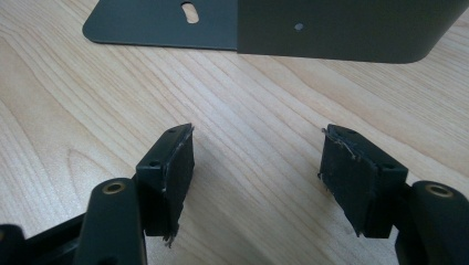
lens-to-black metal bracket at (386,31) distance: 4.9 in
